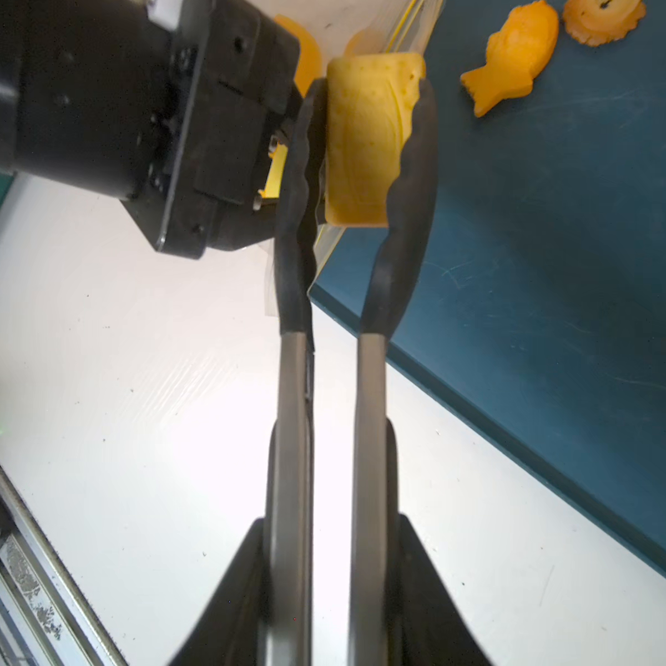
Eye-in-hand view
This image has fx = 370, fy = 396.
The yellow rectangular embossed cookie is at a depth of 123mm.
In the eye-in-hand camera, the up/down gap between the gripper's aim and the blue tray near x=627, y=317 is 3mm up.
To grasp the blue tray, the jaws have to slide right.
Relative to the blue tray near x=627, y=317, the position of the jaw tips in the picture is lower.
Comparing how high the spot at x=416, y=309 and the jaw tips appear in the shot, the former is higher.
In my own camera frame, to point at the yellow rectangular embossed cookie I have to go up.
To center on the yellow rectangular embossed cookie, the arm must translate right.
